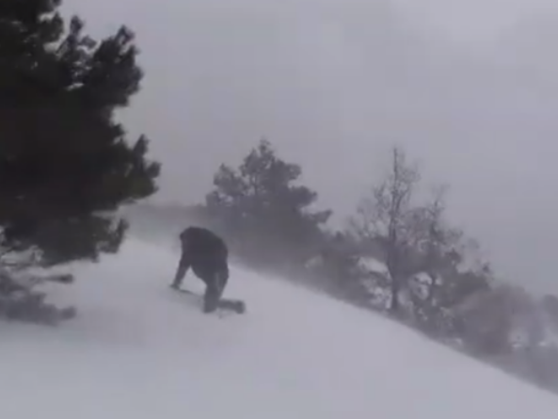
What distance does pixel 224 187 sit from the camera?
122ft

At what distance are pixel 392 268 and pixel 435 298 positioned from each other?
5.72 feet

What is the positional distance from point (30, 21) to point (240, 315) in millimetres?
5425

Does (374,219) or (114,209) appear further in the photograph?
(374,219)

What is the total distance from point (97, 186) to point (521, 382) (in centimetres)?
907

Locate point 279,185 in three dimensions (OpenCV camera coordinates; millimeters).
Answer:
(32, -804, 36906)

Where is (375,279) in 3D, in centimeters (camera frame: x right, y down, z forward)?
(323, 232, 3604)

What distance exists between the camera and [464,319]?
117ft

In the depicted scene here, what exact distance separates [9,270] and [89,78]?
86.9 inches

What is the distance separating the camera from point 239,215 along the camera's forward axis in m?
35.8

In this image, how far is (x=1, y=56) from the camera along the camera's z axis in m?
10.4

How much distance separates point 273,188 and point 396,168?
4851mm

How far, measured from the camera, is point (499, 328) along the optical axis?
3727 centimetres

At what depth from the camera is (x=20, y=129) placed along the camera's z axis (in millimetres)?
10190

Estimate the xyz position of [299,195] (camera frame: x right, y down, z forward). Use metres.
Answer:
(0.71, -0.48, 37.00)

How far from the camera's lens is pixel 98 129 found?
10887 mm

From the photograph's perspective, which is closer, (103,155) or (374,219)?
(103,155)

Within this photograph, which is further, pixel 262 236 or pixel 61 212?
pixel 262 236

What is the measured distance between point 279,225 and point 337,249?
2302 millimetres

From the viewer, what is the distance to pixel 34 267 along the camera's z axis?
1167 centimetres

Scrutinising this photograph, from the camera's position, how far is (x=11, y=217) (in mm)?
10471
